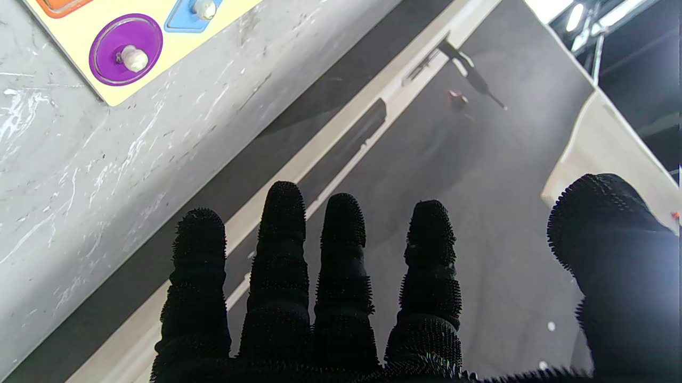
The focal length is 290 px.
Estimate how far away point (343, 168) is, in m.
0.590
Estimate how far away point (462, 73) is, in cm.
76.2
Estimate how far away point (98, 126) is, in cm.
20.5
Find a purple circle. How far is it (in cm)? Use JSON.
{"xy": [124, 51], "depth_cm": 17.2}
